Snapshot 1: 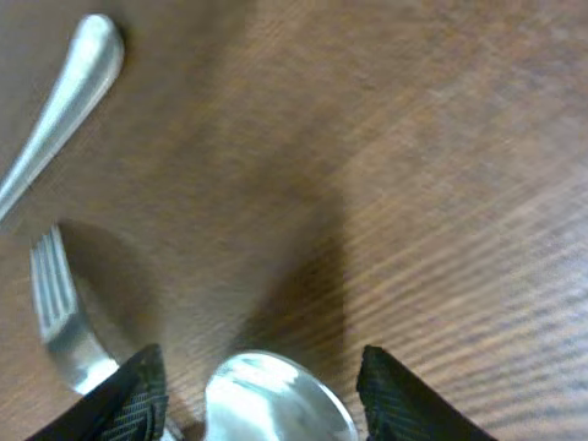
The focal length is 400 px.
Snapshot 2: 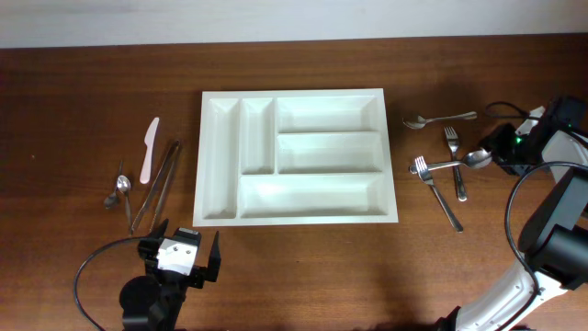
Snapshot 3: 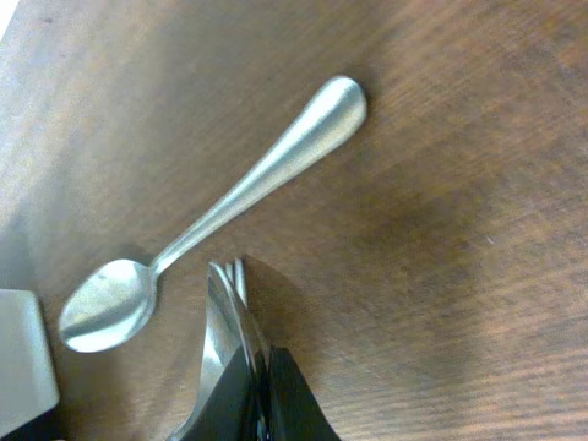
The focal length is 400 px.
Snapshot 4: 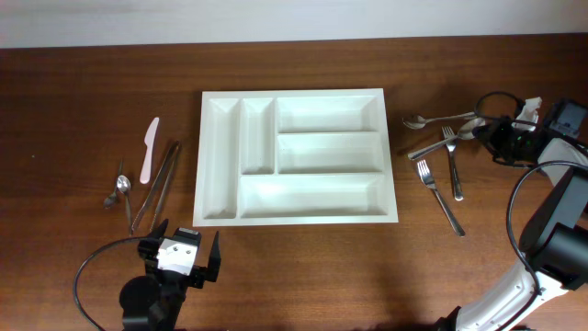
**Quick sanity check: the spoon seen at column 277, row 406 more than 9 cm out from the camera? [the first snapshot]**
Yes

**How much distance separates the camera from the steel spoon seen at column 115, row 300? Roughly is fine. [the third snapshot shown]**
19 cm

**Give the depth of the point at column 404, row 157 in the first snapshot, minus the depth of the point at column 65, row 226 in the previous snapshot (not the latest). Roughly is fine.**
-15 cm

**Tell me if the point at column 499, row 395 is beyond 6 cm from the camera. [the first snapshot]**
Yes

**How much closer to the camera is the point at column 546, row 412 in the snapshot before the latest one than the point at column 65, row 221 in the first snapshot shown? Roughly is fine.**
4 cm

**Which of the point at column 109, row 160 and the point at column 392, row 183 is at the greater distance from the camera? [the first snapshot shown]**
The point at column 109, row 160

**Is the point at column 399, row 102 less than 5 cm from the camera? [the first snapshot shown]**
No

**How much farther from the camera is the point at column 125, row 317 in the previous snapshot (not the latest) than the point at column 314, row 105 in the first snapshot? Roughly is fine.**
8 cm

